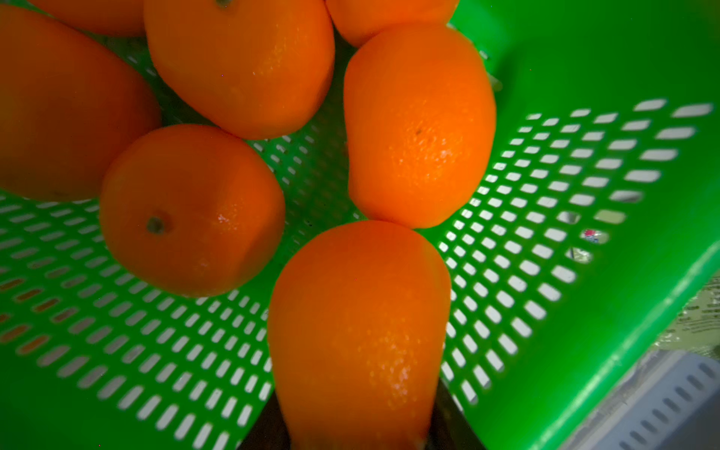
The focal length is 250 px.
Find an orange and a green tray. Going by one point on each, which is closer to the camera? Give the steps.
Orange: at (356, 330), depth ≈ 5.9 cm
Green tray: at (131, 366), depth ≈ 10.0 cm
Depths: 5.9 < 10.0
Closer: orange
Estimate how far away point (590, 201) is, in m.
0.095
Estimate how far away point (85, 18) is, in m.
0.101
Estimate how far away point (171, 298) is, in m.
0.128
